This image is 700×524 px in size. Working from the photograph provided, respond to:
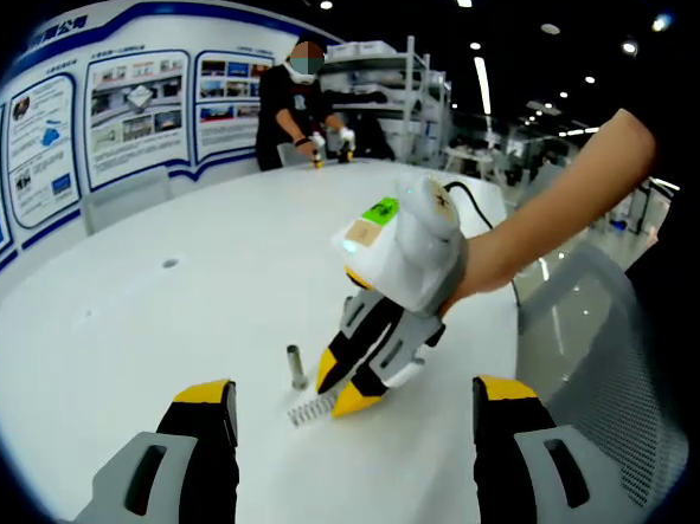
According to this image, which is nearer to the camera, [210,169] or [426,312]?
[426,312]

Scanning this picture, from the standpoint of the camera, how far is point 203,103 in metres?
1.632

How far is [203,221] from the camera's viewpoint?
24.01 inches

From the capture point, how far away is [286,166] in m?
1.415

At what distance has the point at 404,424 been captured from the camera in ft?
0.649

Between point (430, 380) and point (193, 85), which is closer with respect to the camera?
point (430, 380)

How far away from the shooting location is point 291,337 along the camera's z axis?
0.951 ft

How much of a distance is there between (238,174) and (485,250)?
2.647 metres

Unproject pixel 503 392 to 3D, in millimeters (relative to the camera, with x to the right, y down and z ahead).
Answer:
(62, 52, 77)

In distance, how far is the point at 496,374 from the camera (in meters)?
0.240

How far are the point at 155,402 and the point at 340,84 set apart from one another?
381.7 cm

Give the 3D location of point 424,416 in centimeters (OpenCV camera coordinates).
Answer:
(7.3, 15.1, 20.3)

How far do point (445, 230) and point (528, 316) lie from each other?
322mm

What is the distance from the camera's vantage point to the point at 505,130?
155.29 inches

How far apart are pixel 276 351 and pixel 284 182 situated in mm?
885

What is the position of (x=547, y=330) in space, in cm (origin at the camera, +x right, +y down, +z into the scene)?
(28.3, 9.7, 26.7)

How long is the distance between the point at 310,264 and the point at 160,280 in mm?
290

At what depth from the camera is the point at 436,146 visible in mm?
3122

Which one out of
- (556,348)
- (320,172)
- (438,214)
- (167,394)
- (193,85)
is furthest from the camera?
(193,85)

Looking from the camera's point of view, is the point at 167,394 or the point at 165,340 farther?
the point at 165,340

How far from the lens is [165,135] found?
4.793ft

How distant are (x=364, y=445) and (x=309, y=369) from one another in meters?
0.103

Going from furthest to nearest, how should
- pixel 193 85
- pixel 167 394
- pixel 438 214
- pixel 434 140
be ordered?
1. pixel 434 140
2. pixel 193 85
3. pixel 167 394
4. pixel 438 214
